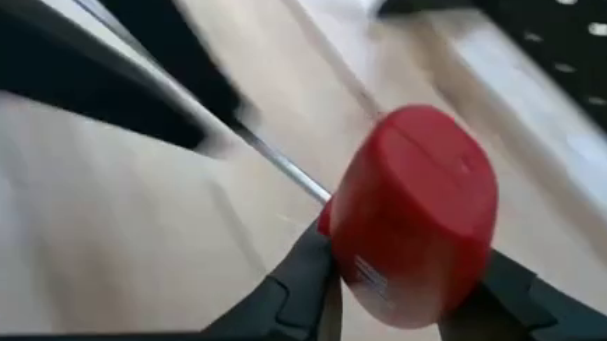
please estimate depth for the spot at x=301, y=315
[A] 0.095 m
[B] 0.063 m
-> B
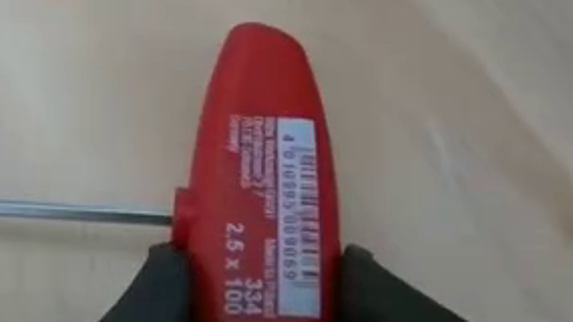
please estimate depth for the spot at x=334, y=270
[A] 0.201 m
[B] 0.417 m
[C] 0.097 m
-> C
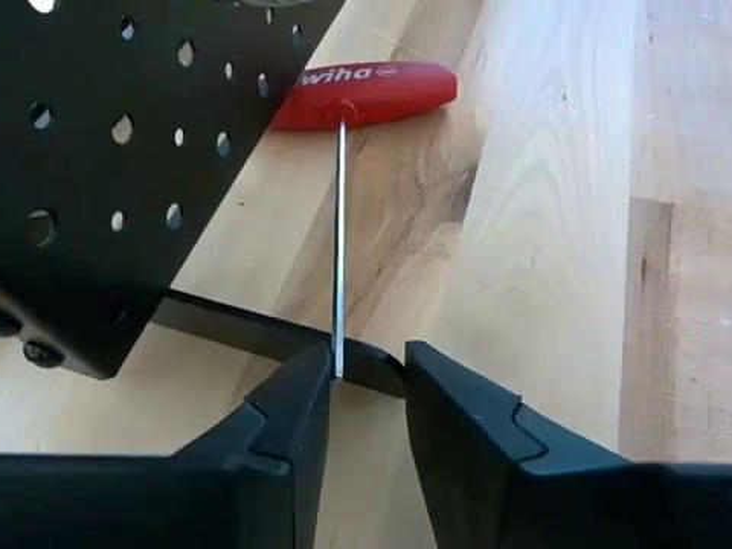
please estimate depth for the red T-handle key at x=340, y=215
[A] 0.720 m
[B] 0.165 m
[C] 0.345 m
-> B
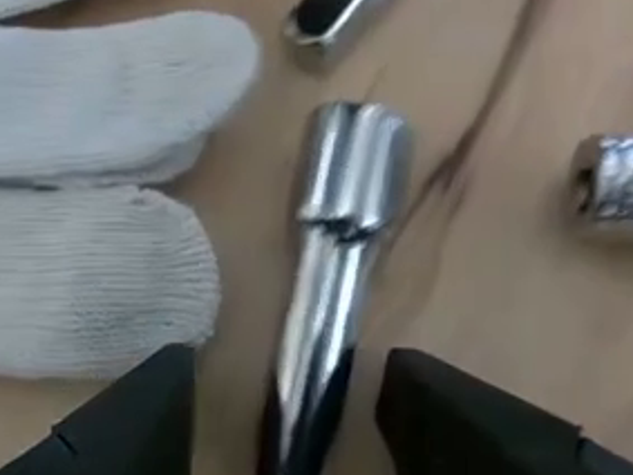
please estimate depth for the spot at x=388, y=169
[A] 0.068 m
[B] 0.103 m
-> B
